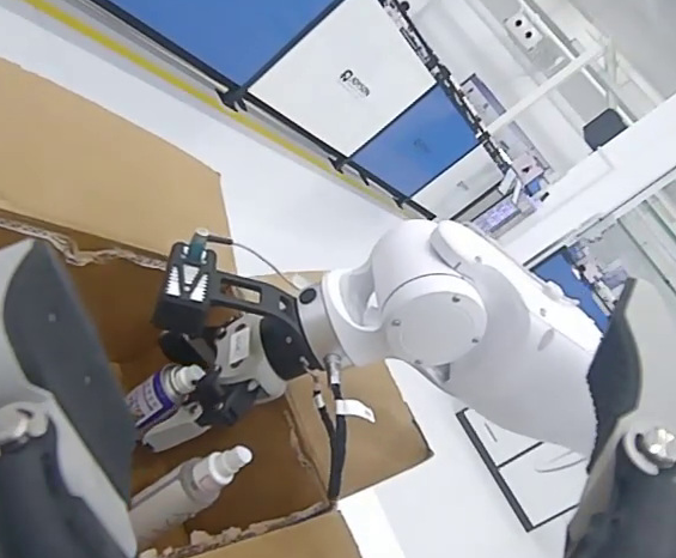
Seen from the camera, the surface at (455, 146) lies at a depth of 465 cm.
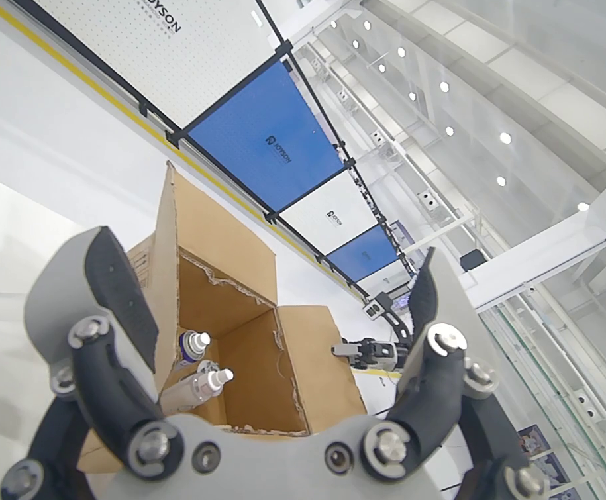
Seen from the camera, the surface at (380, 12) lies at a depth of 584 cm.
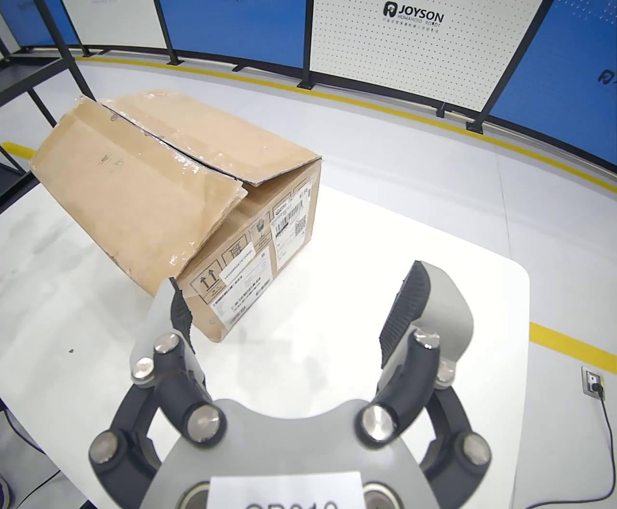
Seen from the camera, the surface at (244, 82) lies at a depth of 212 cm.
